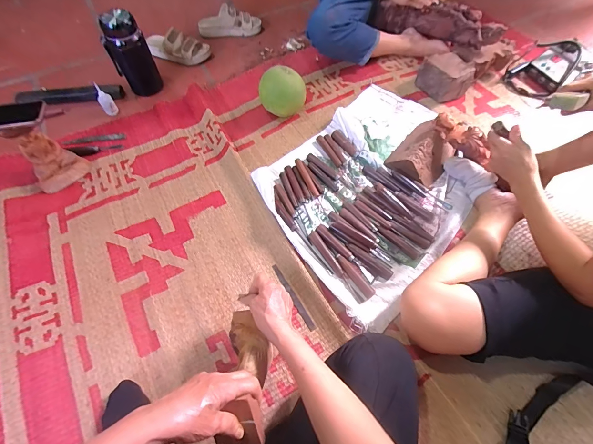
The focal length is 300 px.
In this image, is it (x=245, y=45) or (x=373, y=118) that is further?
(x=245, y=45)

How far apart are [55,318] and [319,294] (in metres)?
0.532

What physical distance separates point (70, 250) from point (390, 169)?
31.41 inches

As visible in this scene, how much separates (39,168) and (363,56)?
949mm

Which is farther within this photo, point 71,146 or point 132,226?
point 71,146

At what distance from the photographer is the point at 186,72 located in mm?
990

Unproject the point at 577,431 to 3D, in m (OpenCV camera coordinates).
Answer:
(0.502, 0.374, 0.527)

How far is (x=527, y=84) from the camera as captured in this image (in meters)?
0.957

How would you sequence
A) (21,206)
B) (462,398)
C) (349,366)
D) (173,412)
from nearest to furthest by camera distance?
(173,412), (349,366), (462,398), (21,206)

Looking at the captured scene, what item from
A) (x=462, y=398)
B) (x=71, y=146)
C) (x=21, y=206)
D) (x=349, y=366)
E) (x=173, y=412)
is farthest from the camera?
(x=71, y=146)

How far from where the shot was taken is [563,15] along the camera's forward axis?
1227mm

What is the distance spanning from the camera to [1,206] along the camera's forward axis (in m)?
0.675

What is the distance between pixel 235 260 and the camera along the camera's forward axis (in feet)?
2.208

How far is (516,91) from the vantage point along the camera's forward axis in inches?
37.39

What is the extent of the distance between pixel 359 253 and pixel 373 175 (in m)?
0.242

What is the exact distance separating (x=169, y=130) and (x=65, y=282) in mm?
466

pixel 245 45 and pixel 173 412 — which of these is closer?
pixel 173 412

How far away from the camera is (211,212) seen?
2.395ft

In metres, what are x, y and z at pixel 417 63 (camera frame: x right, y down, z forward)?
(0.420, -0.553, 1.026)

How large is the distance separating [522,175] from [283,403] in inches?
24.77

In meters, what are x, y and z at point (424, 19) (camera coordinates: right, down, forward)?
(0.428, -0.679, 0.990)

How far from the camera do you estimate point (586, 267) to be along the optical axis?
1.567 feet

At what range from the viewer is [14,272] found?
24.06 inches
